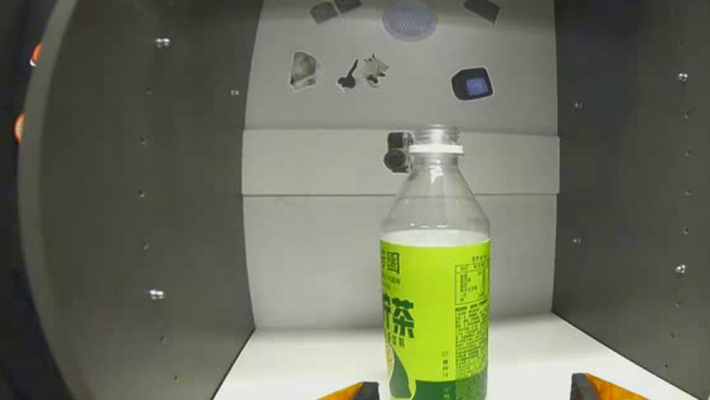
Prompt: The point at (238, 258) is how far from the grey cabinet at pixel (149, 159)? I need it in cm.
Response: 20.8

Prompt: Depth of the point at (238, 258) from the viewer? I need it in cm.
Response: 41.1

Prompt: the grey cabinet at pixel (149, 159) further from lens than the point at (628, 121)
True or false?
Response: False.

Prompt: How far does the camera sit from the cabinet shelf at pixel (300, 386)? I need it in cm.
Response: 29.9

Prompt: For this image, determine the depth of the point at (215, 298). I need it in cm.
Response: 32.7

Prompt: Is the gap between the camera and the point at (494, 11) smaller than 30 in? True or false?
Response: True.

